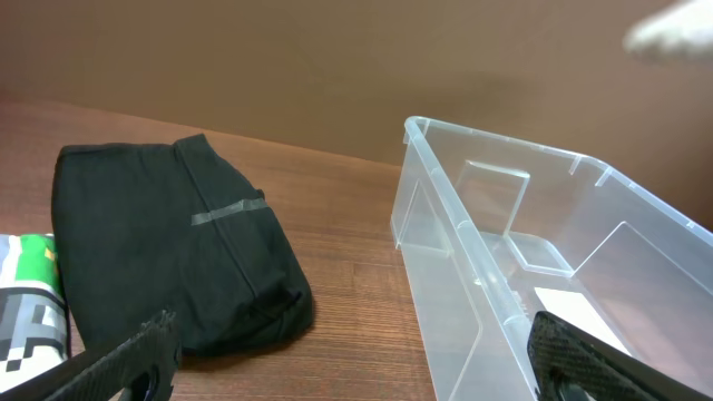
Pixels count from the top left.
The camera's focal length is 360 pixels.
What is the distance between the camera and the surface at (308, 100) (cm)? It's about 57.2 centimeters away.
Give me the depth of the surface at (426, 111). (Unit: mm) It's 595 millimeters away.
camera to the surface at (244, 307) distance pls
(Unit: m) Close to 0.255 meters.
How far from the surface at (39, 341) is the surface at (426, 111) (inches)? Best guess: 21.2 inches.
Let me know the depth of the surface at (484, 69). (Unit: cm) The camera is 56.4 centimeters from the surface at (484, 69).
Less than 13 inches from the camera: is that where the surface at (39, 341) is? Yep
